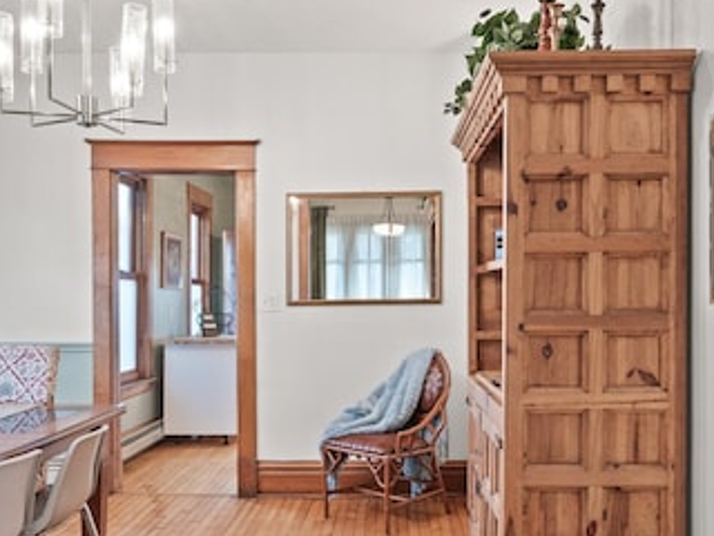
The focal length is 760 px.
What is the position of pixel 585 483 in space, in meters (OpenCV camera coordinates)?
(0.75, 0.71, 2.48)

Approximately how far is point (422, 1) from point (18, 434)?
2.94m

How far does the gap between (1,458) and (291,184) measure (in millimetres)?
2877

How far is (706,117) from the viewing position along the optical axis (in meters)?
2.42

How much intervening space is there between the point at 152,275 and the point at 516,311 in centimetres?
457

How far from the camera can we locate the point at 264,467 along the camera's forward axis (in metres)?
4.96

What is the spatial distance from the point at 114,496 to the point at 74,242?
1700 mm

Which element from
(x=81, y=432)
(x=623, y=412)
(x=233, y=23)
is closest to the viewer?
(x=623, y=412)

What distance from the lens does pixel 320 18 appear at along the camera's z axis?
4445mm

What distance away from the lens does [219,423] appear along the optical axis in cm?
652

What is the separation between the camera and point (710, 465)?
2366 mm

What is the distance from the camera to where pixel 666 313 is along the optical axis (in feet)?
8.21

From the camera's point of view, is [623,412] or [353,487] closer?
[623,412]

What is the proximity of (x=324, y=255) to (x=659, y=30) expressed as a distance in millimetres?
2623

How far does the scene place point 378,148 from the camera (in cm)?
503

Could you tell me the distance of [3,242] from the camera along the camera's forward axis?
508 centimetres

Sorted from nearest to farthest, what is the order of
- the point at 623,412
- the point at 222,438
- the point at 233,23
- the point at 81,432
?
1. the point at 623,412
2. the point at 81,432
3. the point at 233,23
4. the point at 222,438

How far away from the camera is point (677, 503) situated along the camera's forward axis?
247 centimetres

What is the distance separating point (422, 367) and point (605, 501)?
1.99 meters

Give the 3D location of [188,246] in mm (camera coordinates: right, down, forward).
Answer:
(-1648, -199, 7462)

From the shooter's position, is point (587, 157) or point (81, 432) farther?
point (81, 432)

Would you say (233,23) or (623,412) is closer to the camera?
(623,412)

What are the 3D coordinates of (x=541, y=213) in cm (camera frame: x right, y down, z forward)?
(61, -18, 253)
